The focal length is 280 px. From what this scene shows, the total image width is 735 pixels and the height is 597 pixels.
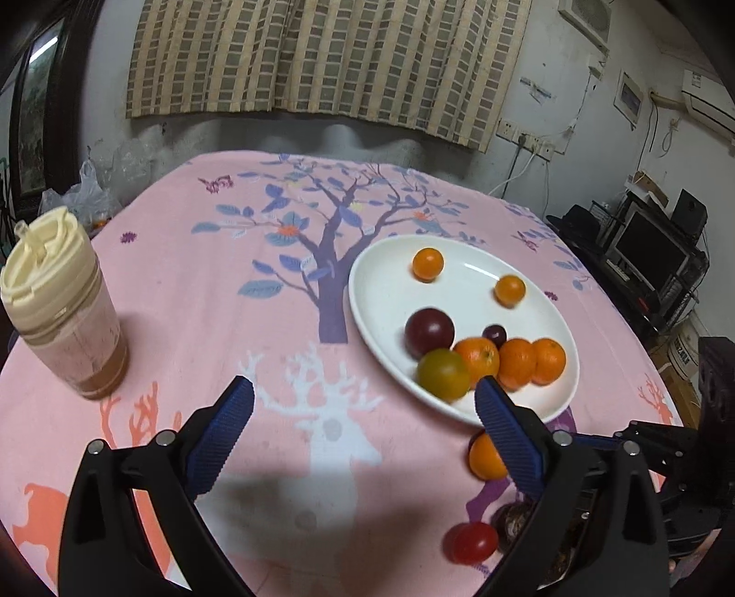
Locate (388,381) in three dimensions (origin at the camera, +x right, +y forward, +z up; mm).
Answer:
(19, 213, -61)

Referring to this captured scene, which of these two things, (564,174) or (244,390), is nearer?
(244,390)

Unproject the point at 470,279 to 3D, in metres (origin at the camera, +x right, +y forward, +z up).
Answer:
(0.132, 0.334, 0.029)

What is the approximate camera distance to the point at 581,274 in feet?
1.471

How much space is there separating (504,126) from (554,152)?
1.045 feet

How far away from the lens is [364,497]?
14.5 cm

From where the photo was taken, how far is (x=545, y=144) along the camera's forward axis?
94.5 centimetres

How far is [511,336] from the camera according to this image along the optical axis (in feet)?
0.919

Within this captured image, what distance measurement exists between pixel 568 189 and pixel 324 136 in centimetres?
120.7

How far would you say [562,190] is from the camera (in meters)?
1.088

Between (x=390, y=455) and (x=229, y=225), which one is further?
(x=229, y=225)

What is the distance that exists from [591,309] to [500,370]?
0.324 meters

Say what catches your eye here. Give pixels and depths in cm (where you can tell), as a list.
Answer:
- dark plum [430,332]: 20.9 cm
- yellow-green fruit [443,373]: 18.0 cm
- red tomato [471,543]
- lidded tumbler [60,303]
- white plate [381,294]: 27.8 cm

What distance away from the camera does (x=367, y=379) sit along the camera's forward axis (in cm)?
21.2

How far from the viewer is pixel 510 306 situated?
315 mm

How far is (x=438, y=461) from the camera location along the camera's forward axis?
17.1 centimetres

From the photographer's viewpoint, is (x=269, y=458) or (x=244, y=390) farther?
(x=269, y=458)

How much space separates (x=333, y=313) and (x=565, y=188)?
1.463 m
